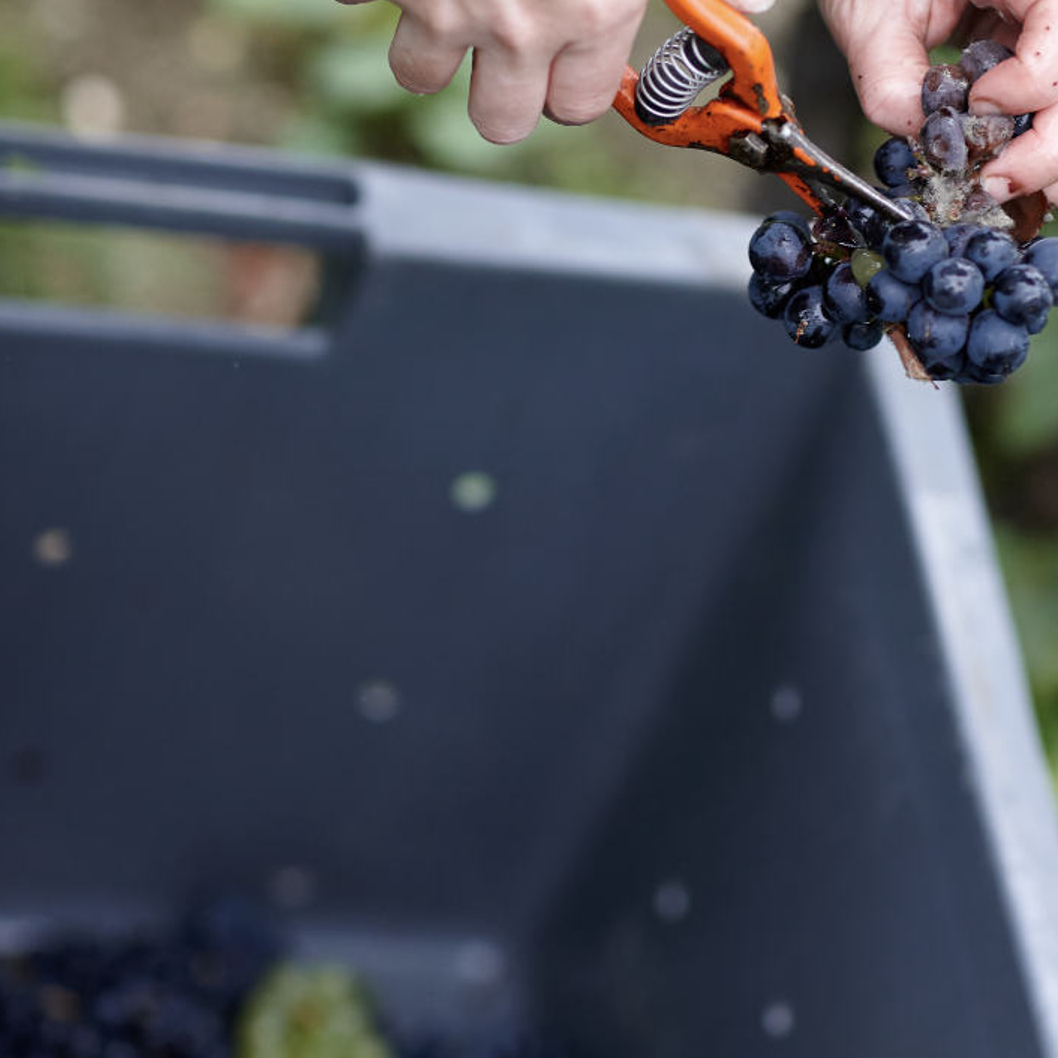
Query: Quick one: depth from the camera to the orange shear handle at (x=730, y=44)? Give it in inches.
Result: About 24.2 inches.
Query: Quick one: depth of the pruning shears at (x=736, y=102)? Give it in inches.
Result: About 24.7 inches.
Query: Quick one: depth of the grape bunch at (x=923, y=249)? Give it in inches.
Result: About 23.4 inches.
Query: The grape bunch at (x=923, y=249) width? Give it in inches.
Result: About 2.9 inches.
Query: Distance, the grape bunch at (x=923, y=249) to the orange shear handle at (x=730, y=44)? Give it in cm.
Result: About 6.9 centimeters.
